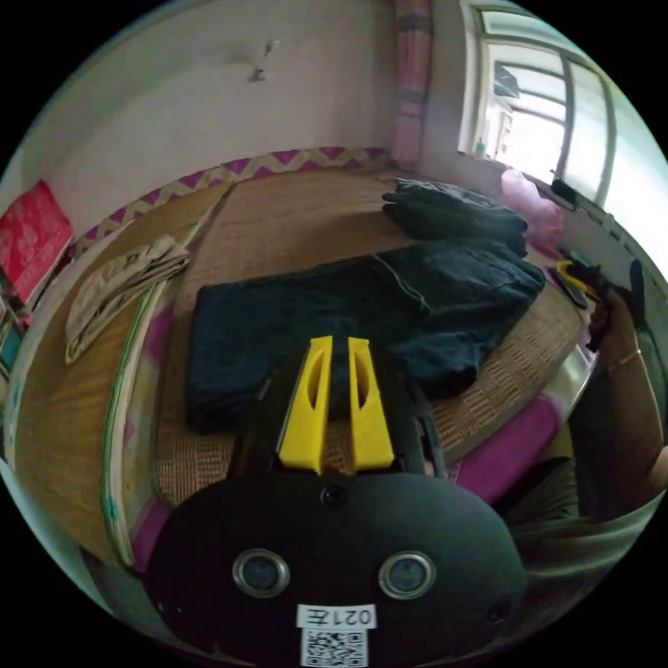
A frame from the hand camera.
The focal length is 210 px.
(1) What's the straight distance from the spot at <278, 278> over to the spot at <193, 324> in millimetres?
Solution: 177 millimetres
(2) Quick one: depth of the spot at <182, 409> in millimetres?
Solution: 235 millimetres
(3) Which one's further back, the spot at <264, 252> or the spot at <195, 322>?
Solution: the spot at <264, 252>
(4) Is the spot at <193, 324> nearer than 190 millimetres to the camera or not? (yes/no)
Solution: no
(5) From the camera's point of view, is the spot at <278, 278> more than 170 millimetres away? (yes/no)
Solution: yes
